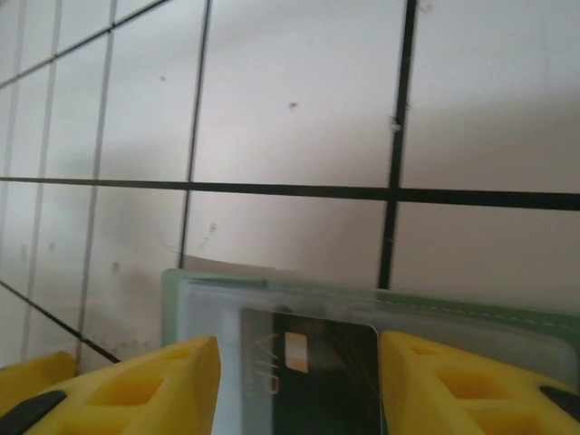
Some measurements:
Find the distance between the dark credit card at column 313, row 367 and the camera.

11.4 centimetres

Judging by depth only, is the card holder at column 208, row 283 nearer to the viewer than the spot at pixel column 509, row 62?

Nope

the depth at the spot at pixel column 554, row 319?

8.0 centimetres

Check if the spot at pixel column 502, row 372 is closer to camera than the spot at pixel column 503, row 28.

Yep

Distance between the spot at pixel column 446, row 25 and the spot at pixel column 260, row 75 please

7.1 centimetres

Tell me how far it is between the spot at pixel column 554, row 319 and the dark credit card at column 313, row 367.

6.7 centimetres

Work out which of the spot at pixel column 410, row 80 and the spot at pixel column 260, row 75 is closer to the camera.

The spot at pixel column 410, row 80

